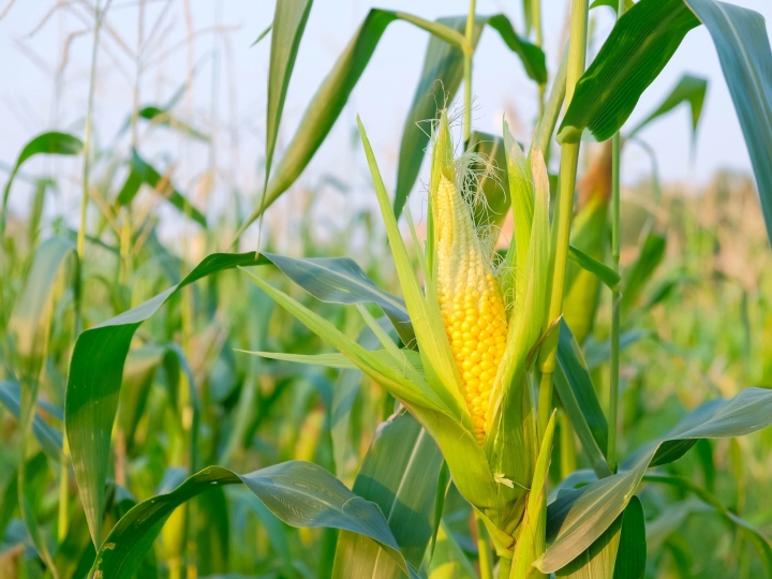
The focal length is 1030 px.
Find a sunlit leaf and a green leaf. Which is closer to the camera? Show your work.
Sunlit leaf: pixel (106, 385), depth ≈ 68.8 cm
Green leaf: pixel (419, 301), depth ≈ 55.9 cm
Depths: 55.9 < 68.8
Closer to the camera: green leaf
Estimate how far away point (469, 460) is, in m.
0.56
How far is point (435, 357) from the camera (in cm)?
55.5
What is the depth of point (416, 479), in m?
0.71
